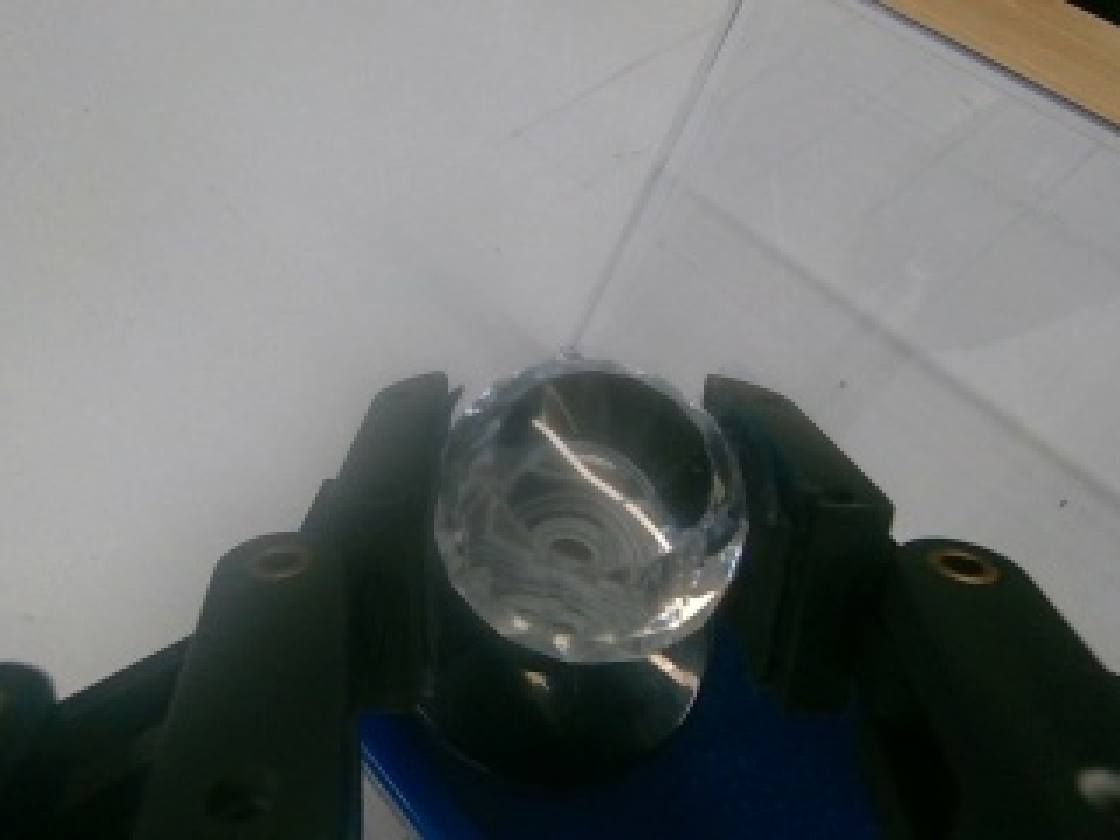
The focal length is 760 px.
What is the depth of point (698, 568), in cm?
8.3
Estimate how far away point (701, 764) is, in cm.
12.6
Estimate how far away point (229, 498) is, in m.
0.165
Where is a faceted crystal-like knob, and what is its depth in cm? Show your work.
Pixel: (589, 495)
Edge pixels: (438, 495), (745, 529)
Span in pixels = sqrt((745 - 438)^2 + (529 - 495)^2) = 309 px
Actual span ≈ 3.5 cm
Depth = focal length * actual span / span in pixels = 760 * 3.5 / 309 = 8.6 cm
